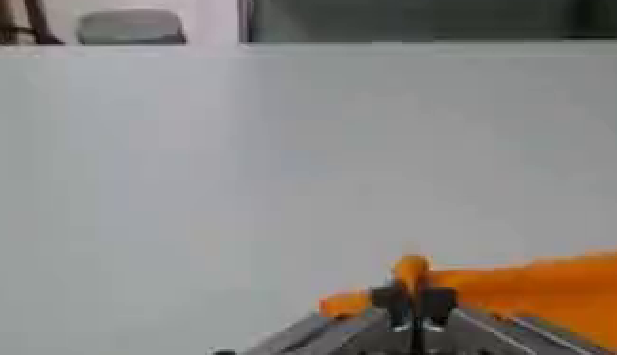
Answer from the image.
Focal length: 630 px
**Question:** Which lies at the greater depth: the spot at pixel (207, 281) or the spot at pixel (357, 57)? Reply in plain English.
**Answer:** That's the spot at pixel (357, 57).

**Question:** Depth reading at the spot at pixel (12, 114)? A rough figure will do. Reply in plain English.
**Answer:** About 45 centimeters from the camera.

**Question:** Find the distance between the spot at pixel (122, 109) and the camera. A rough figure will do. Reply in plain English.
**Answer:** About 46 centimeters.

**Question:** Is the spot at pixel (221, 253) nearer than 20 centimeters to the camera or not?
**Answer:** No

